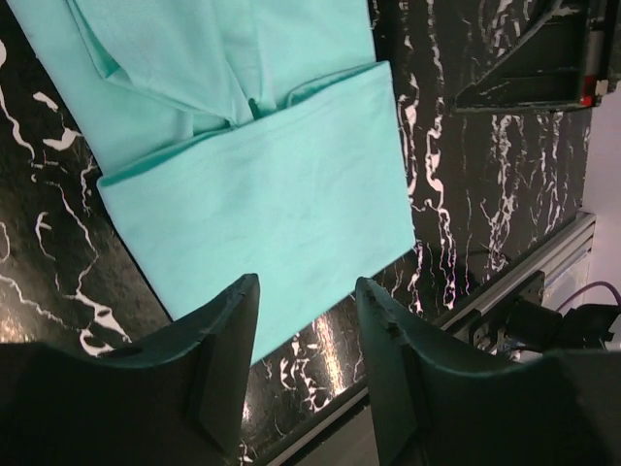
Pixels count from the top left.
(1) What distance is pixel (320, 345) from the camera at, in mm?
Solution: about 360 mm
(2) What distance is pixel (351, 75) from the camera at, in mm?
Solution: about 296 mm
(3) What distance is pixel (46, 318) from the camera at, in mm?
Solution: about 221 mm
